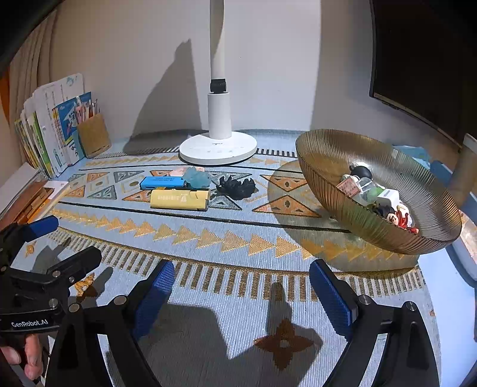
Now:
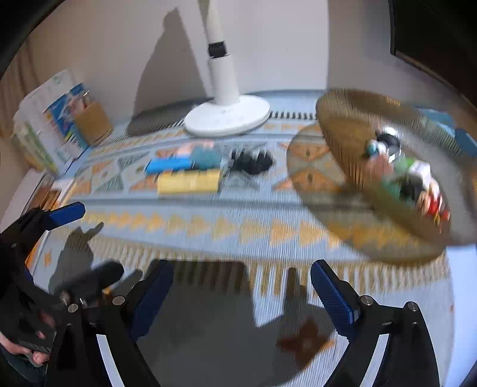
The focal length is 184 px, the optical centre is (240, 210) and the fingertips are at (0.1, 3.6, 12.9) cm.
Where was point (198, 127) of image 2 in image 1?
[191, 155]
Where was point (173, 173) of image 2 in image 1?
[166, 190]
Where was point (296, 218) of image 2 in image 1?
[273, 234]
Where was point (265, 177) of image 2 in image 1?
[248, 201]
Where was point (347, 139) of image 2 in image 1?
[323, 171]
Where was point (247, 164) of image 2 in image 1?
[232, 189]
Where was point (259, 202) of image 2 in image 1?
[240, 220]
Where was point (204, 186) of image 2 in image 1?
[193, 203]
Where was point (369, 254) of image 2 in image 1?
[340, 268]
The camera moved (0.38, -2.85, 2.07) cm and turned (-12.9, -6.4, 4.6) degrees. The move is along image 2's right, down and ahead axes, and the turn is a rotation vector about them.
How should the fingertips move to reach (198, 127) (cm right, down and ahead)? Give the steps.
In image 1: (191, 155)
Lens distortion: too large to triangulate
Estimated depth: about 27.2 cm
Right of the camera: about -6.9 cm
Down from the camera: about -13.6 cm
From the fingertips = (right, down, depth) - fingertips = (-6.9, -13.6, 27.2) - (0.1, 3.6, 12.9) = (-7.0, -17.2, 14.3) cm
Between the fingers? no
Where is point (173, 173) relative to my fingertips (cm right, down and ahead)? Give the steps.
In image 1: (166, 190)
Lens distortion: small
With the camera's turn undone = (166, 190) rotated by (12.9, 6.4, -4.6) degrees = (183, 153)
Shift in y = 153 - 173 = -20 px
Pixels from centre = 153 - 210 = -57 px
Depth = (focal length * move down - pixels from centre * move ahead) / shift = (184 * (-2.85) - (-57) * 2.07) / (-20) = (-524.4 - (-117.99)) / (-20) = -406.41 / (-20) = 20.3 cm
Right of the camera: about -7.8 cm
Down from the camera: about -4.4 cm
From the fingertips = (right, down, depth) - fingertips = (-7.8, -4.4, 20.3) - (0.1, 3.6, 12.9) = (-7.9, -8.0, 7.4) cm
Between the fingers? no
